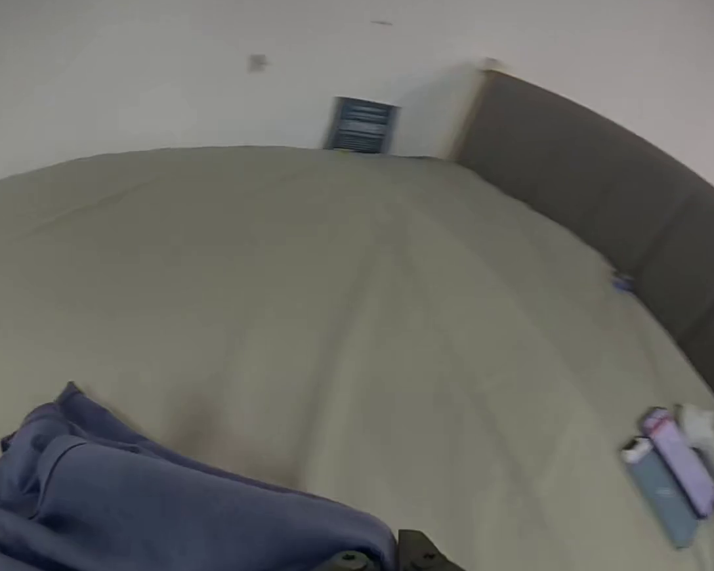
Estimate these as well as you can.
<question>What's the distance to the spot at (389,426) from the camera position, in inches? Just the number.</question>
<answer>11.3</answer>
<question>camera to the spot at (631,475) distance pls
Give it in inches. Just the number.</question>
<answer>12.0</answer>
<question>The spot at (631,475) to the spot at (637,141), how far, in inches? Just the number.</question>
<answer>23.2</answer>
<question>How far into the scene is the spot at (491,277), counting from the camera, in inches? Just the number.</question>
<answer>21.3</answer>
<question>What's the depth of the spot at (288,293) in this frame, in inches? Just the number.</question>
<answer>15.2</answer>
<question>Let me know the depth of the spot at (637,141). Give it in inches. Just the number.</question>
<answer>21.5</answer>
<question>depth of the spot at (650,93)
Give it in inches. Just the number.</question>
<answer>32.7</answer>
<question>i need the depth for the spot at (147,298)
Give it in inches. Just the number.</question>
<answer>13.0</answer>
